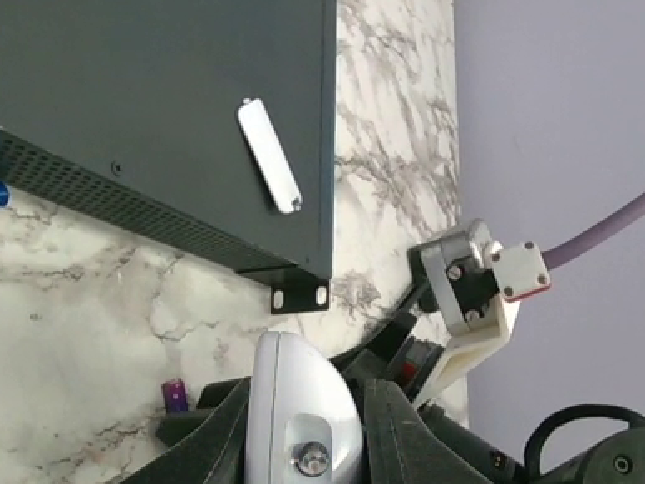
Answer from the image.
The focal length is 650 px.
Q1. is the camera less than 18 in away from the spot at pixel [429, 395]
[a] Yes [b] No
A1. a

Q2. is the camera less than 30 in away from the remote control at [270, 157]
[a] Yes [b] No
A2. a

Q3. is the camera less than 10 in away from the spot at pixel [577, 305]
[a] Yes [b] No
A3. b

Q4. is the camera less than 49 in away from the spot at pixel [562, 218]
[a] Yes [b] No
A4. a

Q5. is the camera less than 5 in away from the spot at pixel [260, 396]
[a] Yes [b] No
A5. a

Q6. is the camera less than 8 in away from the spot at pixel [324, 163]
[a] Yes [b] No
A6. b

